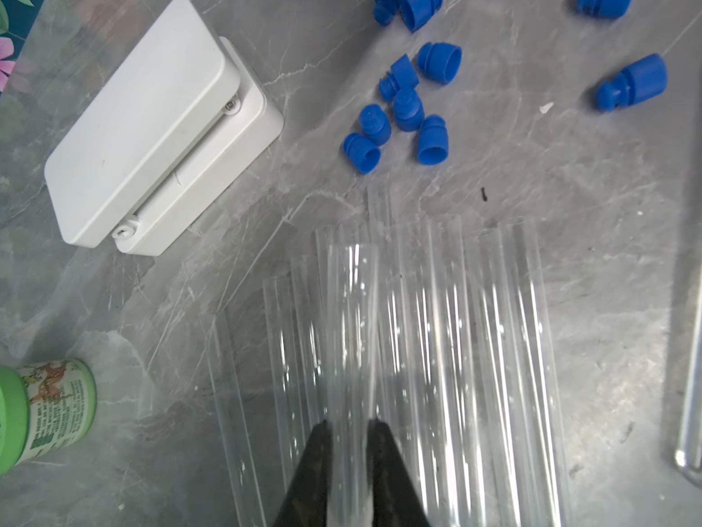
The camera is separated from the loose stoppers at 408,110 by 0.156 m.
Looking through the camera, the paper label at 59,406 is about 0.221 m away.
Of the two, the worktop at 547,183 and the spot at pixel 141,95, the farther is the spot at pixel 141,95.
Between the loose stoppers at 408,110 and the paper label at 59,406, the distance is 0.302 m.
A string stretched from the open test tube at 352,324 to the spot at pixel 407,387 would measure 0.043 m.
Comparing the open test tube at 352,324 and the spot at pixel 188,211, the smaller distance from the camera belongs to the open test tube at 352,324.
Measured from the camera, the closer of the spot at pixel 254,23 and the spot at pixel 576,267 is the spot at pixel 576,267.
